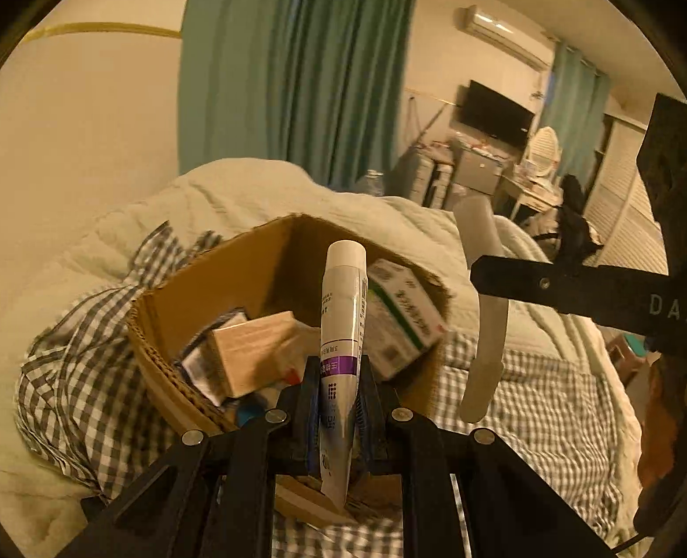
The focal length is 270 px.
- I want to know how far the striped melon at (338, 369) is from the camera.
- The camera can't see the striped melon from here.
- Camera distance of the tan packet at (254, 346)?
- ~26.3 centimetres
